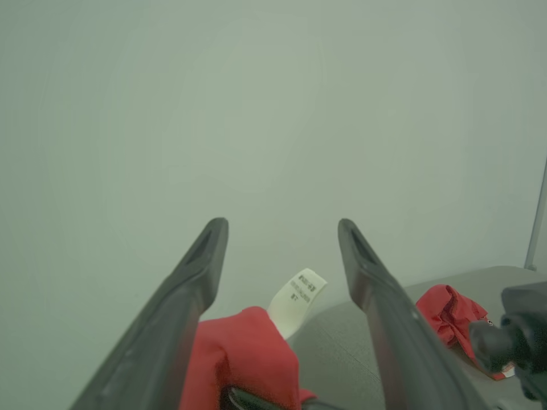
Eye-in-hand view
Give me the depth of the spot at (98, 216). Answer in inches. Its depth is about 20.2 inches.
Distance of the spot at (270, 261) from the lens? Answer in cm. Close to 69.5 centimetres.
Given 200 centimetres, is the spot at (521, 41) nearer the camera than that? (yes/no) Yes.
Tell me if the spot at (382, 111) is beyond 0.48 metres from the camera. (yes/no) Yes.
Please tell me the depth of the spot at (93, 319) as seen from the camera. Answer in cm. I'd say 53.5 centimetres.
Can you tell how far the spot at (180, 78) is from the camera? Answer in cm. About 52.8 centimetres from the camera.
